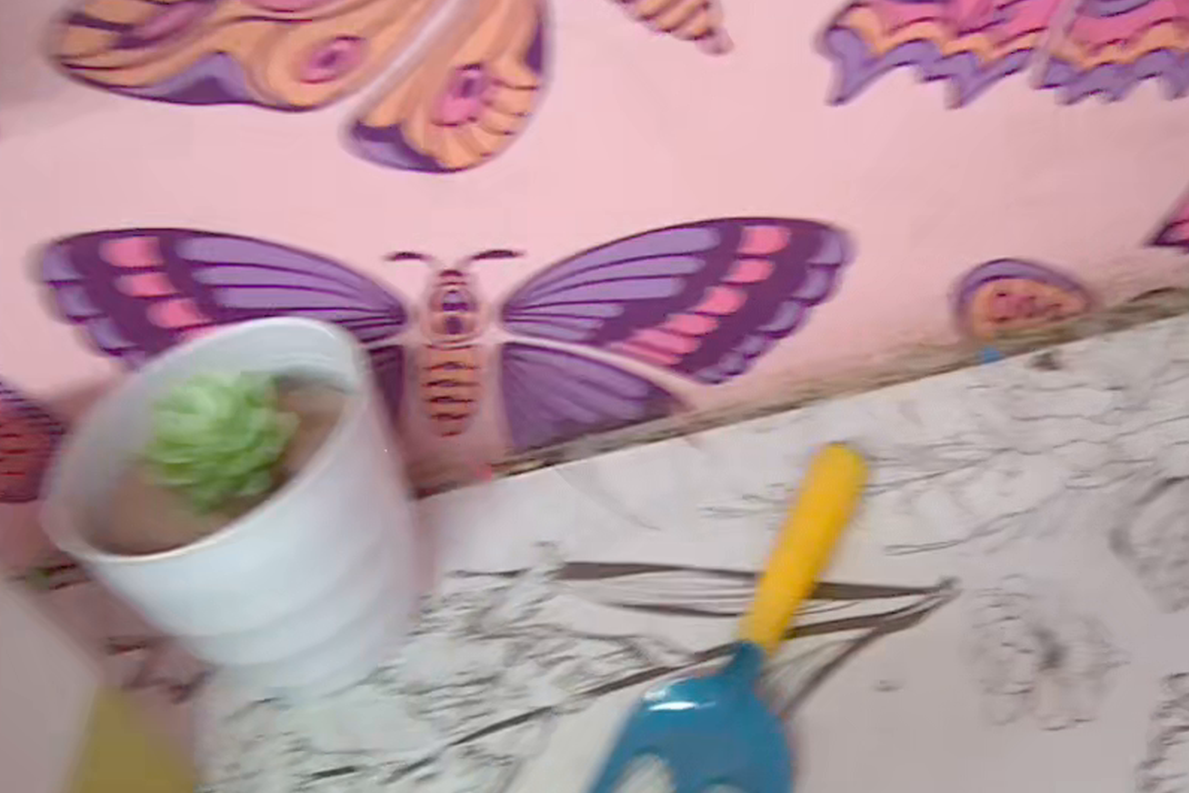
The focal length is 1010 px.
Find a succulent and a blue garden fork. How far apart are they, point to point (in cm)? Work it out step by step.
Succulent: pixel (217, 445), depth ≈ 38.7 cm
Blue garden fork: pixel (705, 726), depth ≈ 38.3 cm
Gap across the image ≈ 21.2 cm
Depth gap = 38.7 - 38.3 = 0.4 cm
Total distance = √(gap across the image² + depth gap²) = √(21.2² + 0.4²) = 21.2 cm
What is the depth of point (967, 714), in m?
0.374
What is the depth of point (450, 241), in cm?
47.8
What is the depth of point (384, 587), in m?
0.429
